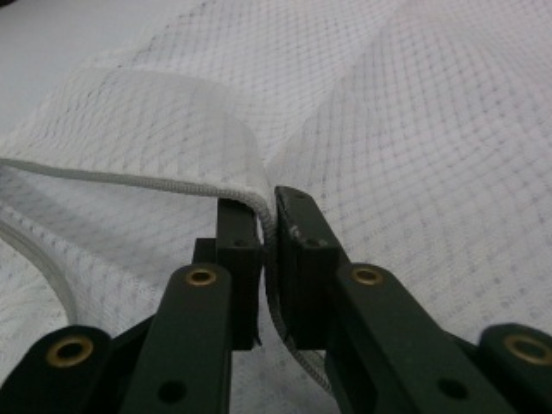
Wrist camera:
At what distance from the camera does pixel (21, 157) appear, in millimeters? 154 mm.
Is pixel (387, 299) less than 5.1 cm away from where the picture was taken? No.
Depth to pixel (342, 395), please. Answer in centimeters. 7.2 cm.
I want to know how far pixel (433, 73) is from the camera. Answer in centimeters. 19.9 cm.
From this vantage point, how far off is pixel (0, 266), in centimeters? 11.4 cm.
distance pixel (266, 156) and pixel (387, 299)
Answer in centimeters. 10.6 cm.
